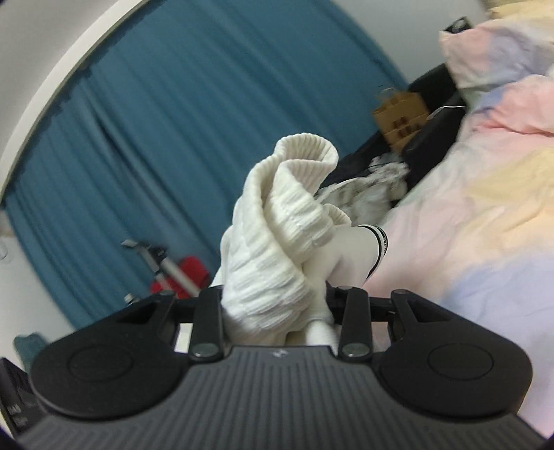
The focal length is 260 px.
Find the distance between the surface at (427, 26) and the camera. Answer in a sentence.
It's roughly 0.946 metres from the lens.
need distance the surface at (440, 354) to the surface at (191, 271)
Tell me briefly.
Roughly 1.554 metres in a straight line.
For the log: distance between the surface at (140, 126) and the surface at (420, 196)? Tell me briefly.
Somewhere around 1.596 metres.
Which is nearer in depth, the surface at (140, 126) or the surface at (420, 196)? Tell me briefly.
Closer: the surface at (420, 196)
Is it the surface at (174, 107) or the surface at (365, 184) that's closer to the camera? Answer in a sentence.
That's the surface at (365, 184).
